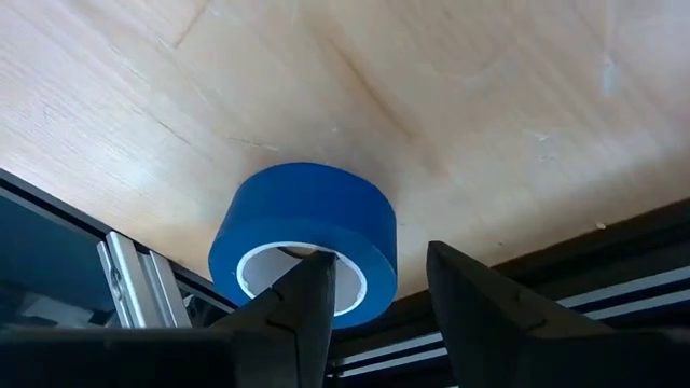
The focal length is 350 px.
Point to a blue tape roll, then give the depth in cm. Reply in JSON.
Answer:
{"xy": [307, 220], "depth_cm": 8.7}

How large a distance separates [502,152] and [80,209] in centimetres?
13.6

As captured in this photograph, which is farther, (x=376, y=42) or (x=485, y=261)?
(x=485, y=261)

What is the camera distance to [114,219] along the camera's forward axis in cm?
12.2

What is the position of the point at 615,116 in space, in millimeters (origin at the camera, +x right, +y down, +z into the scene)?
(63, -19, 82)

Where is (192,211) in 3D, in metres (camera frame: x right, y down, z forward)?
(-0.051, 0.005, 0.116)

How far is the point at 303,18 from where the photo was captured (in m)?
0.071

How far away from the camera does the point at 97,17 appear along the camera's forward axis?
0.241 ft

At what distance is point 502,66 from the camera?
75mm

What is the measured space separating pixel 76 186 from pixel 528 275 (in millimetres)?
152

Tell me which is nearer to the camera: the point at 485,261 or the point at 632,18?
the point at 632,18

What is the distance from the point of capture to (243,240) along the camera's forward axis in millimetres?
94

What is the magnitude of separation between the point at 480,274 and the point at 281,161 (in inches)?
2.32

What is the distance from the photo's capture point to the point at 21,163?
10.5cm

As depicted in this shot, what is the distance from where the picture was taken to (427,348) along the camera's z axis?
147 mm

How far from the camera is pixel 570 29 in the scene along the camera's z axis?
69 millimetres

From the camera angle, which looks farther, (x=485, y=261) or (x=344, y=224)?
(x=485, y=261)

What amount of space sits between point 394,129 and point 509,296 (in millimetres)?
46
